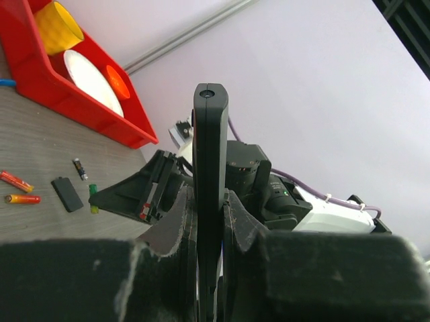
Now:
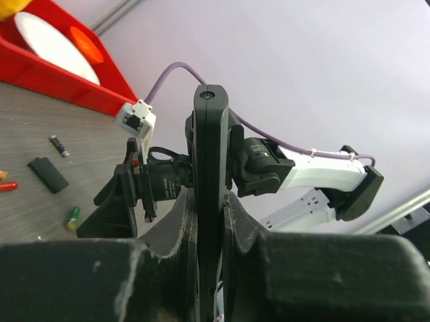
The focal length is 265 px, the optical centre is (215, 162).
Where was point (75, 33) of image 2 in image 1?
[109, 71]
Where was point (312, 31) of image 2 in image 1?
[324, 91]
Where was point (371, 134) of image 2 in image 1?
[377, 193]
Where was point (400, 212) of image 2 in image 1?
hidden
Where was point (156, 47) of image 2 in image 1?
[179, 90]
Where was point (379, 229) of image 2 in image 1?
hidden
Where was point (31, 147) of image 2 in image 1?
[56, 167]
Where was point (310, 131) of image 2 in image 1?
[316, 183]
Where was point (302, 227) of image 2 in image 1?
hidden
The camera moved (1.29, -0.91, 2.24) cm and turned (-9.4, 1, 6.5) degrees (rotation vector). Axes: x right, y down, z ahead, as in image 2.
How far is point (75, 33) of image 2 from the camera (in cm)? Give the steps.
In image 1: (109, 71)
Lens distortion: small
With the camera's turn undone = (109, 71) rotated by (9.4, -1, -6.5) degrees = (83, 33)
Parallax in x = 83 - 75 = 8 px, too small to triangulate
Depth ≈ 69.8 cm
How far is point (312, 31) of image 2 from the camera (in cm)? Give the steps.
In image 1: (324, 91)
Lens distortion: small
With the camera's turn undone = (324, 91) rotated by (9.4, -1, -6.5) degrees = (314, 30)
Parallax in x = 314 - 312 = 2 px, too small to triangulate
Depth ≈ 79.0 cm
